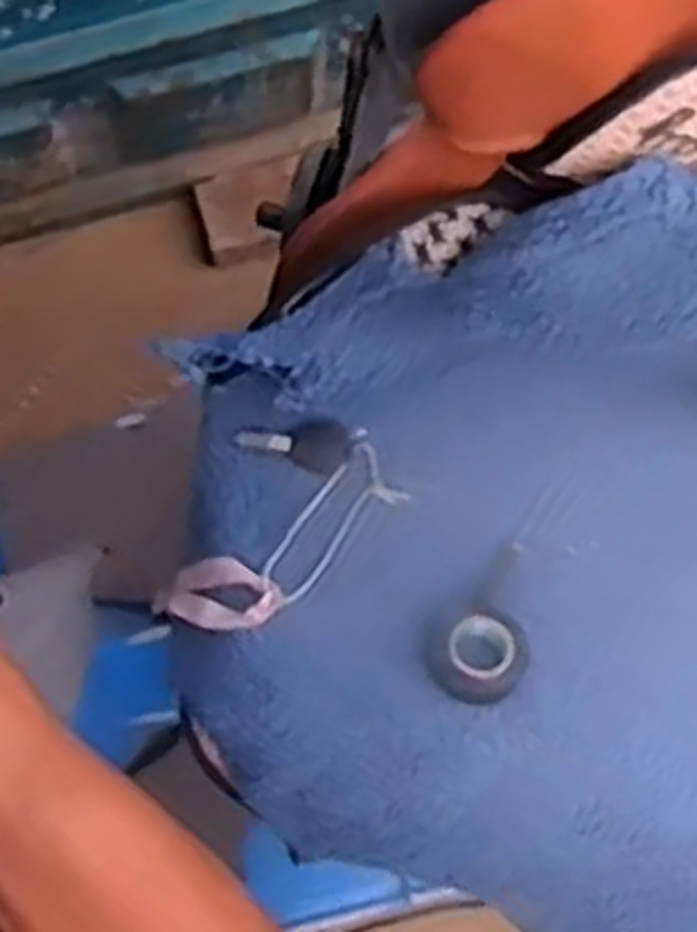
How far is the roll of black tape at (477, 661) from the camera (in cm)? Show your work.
Edges: (428, 656), (527, 656)
True size ≈ 6.1 cm
Apparent size = 527 - 428 = 99 px
Focal length ≈ 1340 px
Distance from the camera = focal length * true size / apparent size = 1340 * 6.1 / 99 = 82.6 cm
